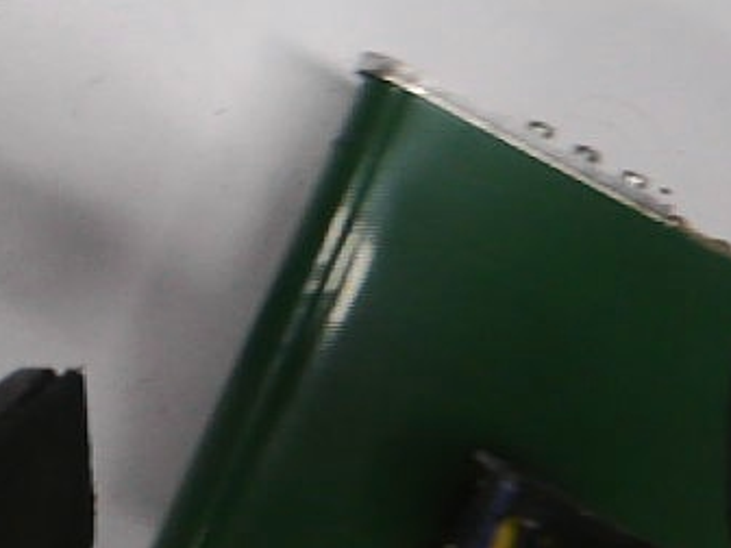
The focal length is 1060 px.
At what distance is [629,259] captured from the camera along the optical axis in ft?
0.84

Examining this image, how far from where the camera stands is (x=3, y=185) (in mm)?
281

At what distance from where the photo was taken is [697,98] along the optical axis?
1.093 feet

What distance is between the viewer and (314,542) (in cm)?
24.5

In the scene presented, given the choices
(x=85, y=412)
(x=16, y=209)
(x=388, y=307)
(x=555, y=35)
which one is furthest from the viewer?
(x=555, y=35)

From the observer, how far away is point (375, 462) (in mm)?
246

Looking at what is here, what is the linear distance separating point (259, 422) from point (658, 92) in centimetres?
17.1

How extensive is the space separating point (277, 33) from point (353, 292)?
0.302 ft

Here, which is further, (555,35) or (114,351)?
(555,35)

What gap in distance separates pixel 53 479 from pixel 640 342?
0.596 feet

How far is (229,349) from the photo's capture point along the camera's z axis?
30.1 cm

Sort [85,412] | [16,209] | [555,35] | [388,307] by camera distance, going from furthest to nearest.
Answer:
[555,35], [16,209], [388,307], [85,412]

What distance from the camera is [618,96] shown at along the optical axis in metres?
0.33

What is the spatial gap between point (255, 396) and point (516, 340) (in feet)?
0.20

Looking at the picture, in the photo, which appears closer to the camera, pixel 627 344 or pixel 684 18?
pixel 627 344

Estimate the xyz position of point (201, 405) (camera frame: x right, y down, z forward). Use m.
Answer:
(-0.045, 0.036, 0.301)

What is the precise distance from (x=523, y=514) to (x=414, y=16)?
0.15 meters

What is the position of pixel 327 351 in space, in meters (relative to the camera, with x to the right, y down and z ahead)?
(-0.008, 0.017, 0.240)

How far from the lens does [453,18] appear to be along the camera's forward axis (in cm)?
30.8

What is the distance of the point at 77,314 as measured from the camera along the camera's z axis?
29.0cm

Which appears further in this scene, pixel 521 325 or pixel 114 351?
pixel 114 351

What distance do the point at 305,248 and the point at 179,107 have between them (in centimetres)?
7.3

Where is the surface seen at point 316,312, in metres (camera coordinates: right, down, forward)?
(-0.011, 0.008, 0.239)
